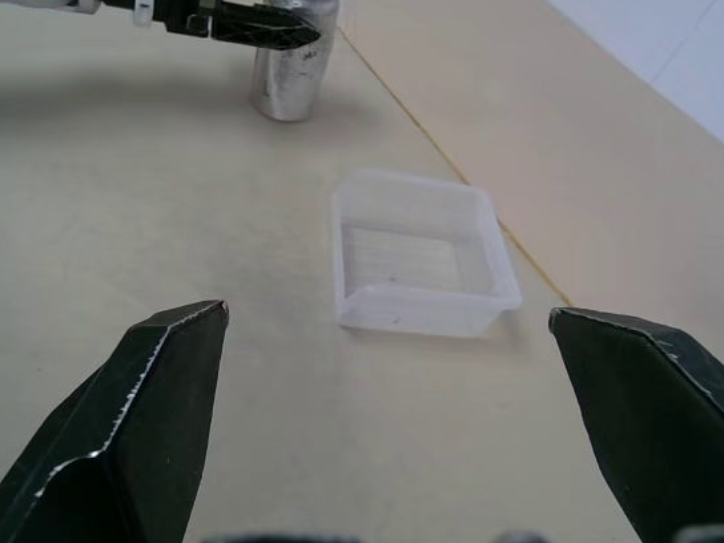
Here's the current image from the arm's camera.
Let me know whether the spot at (152, 234) is farther from the camera than 70 cm. True or false? False
More than 10 cm between the camera and the spot at (125, 362)? True or false? False
What's the distance between the spot at (708, 405) and the spot at (91, 173)? I need it in cm. Round it. About 34 cm
Tell me if the spot at (248, 281) is farther away than the spot at (257, 196). True or false? False
Guess how far the spot at (708, 405) is from the lens. I need it in cm. Round it. About 6 cm
